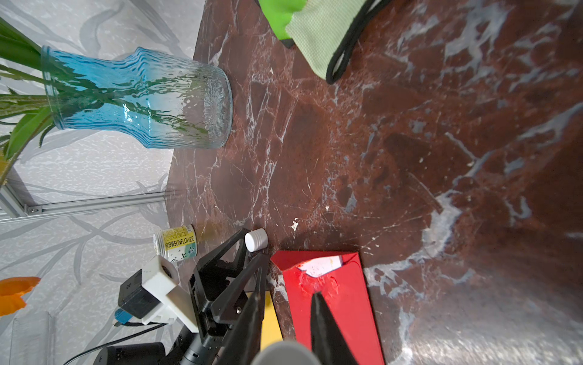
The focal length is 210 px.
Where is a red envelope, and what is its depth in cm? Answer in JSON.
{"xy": [341, 285], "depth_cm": 18.1}
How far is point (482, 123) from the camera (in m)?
0.107
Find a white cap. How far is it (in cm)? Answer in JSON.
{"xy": [256, 238], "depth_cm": 26.3}
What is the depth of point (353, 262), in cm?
16.9
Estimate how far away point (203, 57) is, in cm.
38.8
